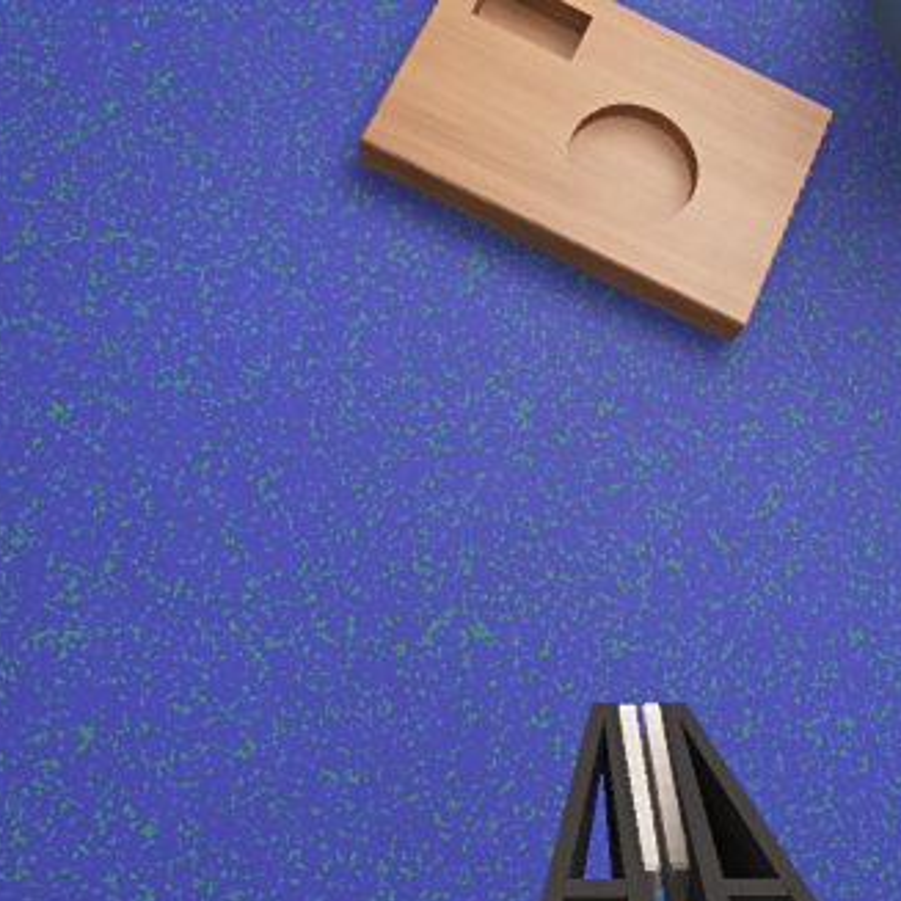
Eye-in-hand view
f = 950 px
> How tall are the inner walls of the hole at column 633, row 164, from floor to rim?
4 millimeters
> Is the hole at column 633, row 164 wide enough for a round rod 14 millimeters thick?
Yes
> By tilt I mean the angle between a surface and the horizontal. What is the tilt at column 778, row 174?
0°
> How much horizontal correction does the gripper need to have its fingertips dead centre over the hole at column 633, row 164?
105 millimeters
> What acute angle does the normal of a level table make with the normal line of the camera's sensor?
15°
